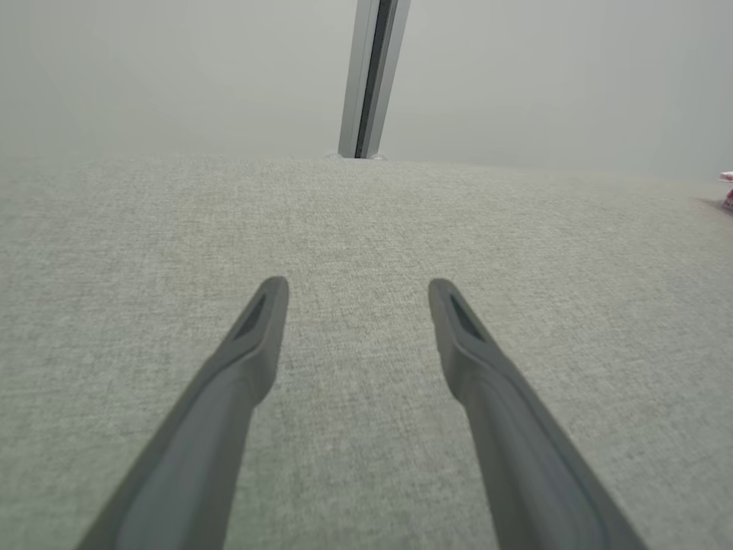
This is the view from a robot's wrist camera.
Operator: Which sits further from the lens, the point at (332, 237) or the post located at (372, 76)? Answer in a sentence.
Robot: When the post located at (372, 76) and the point at (332, 237) are compared by camera distance, the farther is the post located at (372, 76).
Operator: depth from camera for the point at (306, 437)
Use cm. Roughly is fine. Answer in a sentence.
Robot: In this image, the depth of the point at (306, 437) is roughly 11 cm.
Operator: The point at (505, 412) or the point at (378, 328): which one is nearer the camera? Answer in a sentence.
Robot: Between the point at (505, 412) and the point at (378, 328), the lens is nearest to the point at (505, 412).
Operator: Taking the point at (175, 305) as the closer one, how much farther is the point at (656, 143) in cm? Roughly is fine. Answer in a sentence.
Robot: The additional distance from the camera to the point at (656, 143), beyond the point at (175, 305), is 60 cm.
